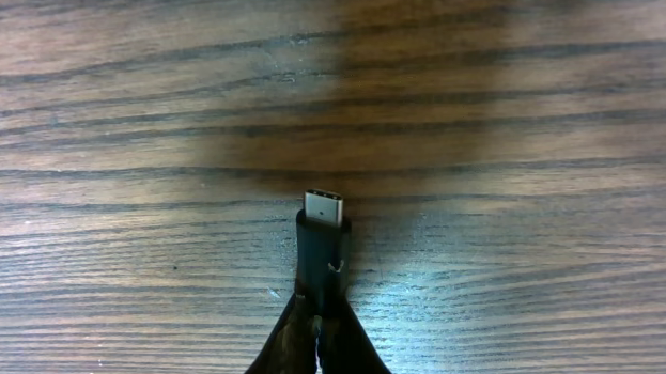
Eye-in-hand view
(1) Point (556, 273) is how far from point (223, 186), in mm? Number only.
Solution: 84
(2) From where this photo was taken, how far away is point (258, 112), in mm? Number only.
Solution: 71
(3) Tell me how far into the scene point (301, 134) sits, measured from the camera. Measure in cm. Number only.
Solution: 7.2
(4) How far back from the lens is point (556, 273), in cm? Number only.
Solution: 8.7
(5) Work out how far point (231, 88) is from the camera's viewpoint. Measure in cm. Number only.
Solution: 6.8
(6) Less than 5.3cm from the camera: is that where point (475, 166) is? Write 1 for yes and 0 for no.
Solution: 0
